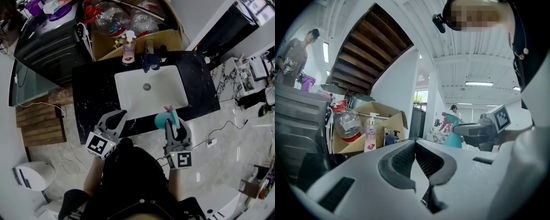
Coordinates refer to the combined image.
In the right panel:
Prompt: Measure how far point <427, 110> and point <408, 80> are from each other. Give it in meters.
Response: 0.969 m

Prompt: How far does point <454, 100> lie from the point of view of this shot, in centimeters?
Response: 418.5 cm

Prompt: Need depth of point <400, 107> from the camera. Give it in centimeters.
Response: 119.1 cm

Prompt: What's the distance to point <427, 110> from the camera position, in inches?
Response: 70.3 in

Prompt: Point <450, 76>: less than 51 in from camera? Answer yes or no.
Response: No

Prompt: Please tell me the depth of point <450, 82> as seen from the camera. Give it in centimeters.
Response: 272.4 cm

